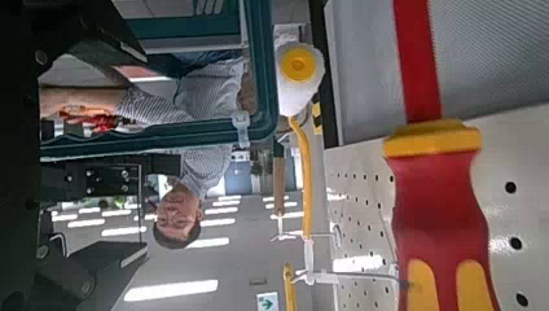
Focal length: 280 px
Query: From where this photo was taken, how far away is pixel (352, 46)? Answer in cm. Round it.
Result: 39 centimeters.
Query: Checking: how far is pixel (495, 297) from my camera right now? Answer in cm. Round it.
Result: 7 centimeters.
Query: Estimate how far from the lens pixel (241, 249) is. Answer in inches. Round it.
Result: 142 inches.
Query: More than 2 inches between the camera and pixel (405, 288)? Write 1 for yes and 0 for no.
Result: 1
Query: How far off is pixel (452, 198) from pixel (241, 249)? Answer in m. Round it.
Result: 3.76 meters.
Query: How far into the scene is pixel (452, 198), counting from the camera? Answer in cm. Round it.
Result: 7 centimeters.
